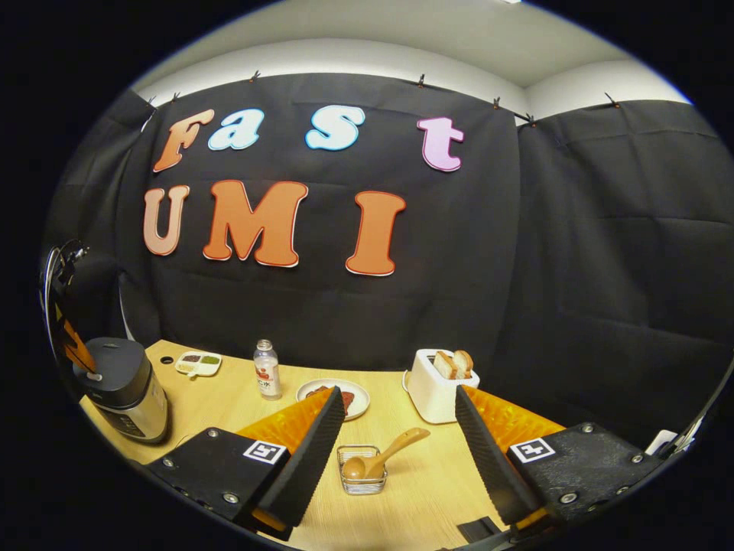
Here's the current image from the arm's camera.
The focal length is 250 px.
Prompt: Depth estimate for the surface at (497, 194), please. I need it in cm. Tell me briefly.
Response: The surface at (497, 194) sits 79.1 centimeters from the camera.

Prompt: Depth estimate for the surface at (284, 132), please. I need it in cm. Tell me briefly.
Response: The surface at (284, 132) sits 69.0 centimeters from the camera.

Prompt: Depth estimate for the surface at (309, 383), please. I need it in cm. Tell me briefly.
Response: The surface at (309, 383) sits 61.9 centimeters from the camera.

